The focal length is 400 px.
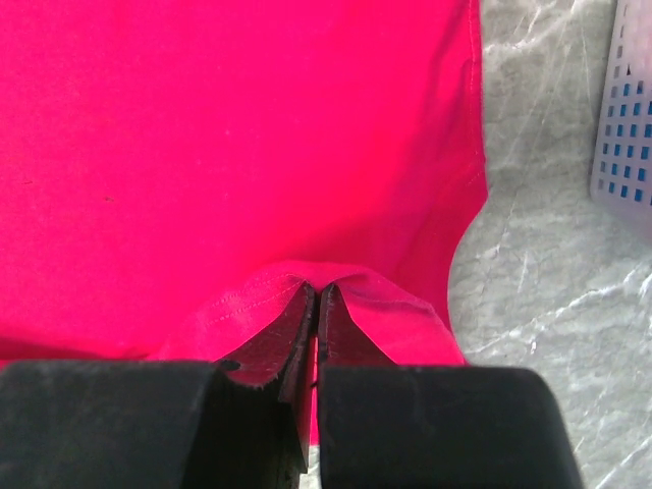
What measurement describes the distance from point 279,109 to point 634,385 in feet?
1.098

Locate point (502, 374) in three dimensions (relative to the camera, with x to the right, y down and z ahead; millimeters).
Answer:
(14, 11, 33)

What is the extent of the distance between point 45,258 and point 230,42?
0.172 m

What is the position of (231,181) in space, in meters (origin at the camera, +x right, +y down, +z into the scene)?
(-0.061, -0.036, 0.240)

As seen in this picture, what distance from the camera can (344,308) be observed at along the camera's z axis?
0.378ft

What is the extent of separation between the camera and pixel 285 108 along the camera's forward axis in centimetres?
23.2

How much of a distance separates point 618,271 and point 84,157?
1.173ft

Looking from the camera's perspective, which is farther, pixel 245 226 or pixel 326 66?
pixel 245 226

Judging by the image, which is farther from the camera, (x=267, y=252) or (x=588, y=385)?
(x=588, y=385)

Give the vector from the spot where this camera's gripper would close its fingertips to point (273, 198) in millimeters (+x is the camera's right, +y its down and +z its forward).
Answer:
(-32, -46, 96)

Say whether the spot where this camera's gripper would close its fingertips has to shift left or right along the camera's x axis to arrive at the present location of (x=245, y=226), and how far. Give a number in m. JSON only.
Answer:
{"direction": "left", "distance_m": 0.050}

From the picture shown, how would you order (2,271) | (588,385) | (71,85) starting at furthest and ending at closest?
1. (588,385)
2. (2,271)
3. (71,85)

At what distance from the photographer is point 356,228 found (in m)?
0.254

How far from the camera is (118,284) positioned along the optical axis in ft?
0.822

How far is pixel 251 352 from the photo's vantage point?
0.082 meters

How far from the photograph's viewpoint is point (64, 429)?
0.100 ft

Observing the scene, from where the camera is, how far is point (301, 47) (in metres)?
0.224

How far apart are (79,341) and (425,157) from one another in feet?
0.821

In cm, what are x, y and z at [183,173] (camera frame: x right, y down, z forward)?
(-8.9, -4.1, 23.7)

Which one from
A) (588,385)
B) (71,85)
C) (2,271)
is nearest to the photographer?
(71,85)

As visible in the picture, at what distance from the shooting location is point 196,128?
0.231m

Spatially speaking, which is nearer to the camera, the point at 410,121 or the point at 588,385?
the point at 410,121

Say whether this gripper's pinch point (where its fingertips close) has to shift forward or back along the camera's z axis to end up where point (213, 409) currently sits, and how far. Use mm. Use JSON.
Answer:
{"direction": "back", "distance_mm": 114}

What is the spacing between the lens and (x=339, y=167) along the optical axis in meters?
0.243

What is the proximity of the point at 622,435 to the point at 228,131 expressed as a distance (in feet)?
1.244

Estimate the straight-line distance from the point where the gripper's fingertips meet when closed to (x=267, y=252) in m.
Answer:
0.111

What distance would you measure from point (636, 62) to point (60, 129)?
0.314 meters
